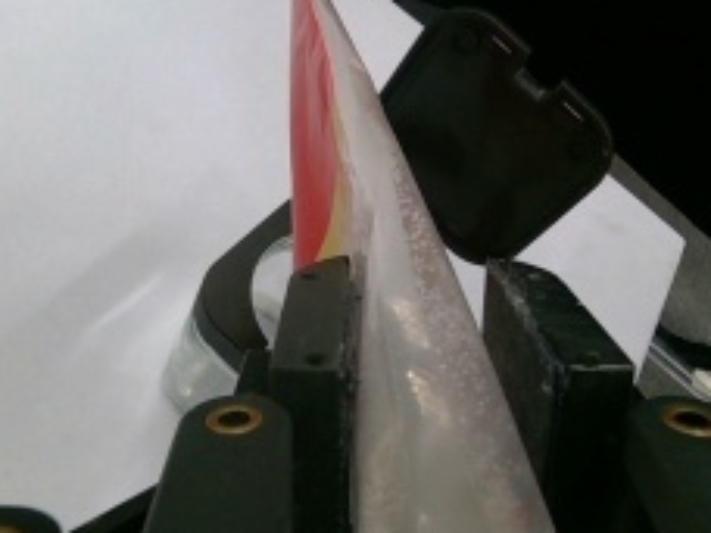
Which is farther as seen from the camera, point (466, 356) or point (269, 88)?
point (269, 88)

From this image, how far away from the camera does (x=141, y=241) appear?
0.304 metres

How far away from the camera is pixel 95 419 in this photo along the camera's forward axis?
0.259 m

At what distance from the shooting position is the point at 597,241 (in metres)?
0.421

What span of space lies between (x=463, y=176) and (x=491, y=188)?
0.010 m

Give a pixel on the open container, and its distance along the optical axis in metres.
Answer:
(229, 313), 0.212 metres

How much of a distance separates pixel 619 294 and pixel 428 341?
1.157 ft

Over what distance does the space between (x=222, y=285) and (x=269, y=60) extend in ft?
0.679

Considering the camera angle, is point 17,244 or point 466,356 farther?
point 17,244

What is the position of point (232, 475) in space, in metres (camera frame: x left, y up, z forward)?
(0.012, -0.021, 0.066)

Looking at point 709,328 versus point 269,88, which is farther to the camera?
point 709,328

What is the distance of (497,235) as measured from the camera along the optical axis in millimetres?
235

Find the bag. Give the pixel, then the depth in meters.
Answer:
(425, 447), 0.078 meters

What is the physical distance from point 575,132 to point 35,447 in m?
0.217

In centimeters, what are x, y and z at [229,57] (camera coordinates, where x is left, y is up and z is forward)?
(6.8, 11.3, 37.3)

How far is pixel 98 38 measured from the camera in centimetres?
34.6

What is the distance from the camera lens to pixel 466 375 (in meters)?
0.084

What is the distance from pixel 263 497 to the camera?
0.206 ft

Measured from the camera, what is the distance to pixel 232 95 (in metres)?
0.363
